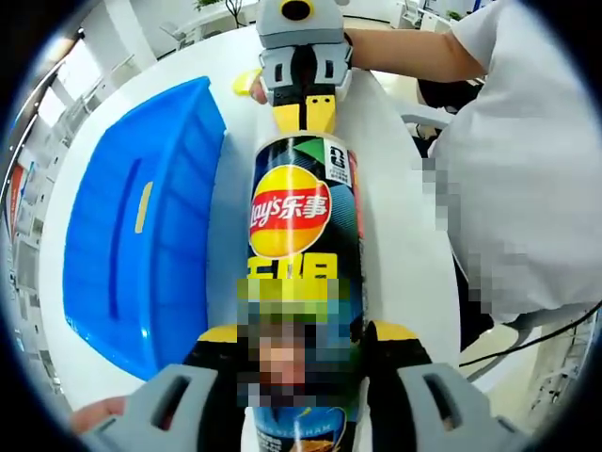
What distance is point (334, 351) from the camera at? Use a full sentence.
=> The range from the camera to point (334, 351) is 7.0 cm.
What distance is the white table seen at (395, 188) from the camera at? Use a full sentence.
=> The range from the camera to the white table seen at (395, 188) is 16.0 cm.
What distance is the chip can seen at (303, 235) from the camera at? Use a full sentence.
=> The range from the camera to the chip can seen at (303, 235) is 8.4 cm.
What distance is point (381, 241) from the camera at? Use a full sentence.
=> The range from the camera to point (381, 241) is 14.8 cm.
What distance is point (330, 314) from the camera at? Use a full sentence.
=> The range from the camera to point (330, 314) is 7.4 cm.
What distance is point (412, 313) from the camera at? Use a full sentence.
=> The range from the camera to point (412, 313) is 13.0 cm.
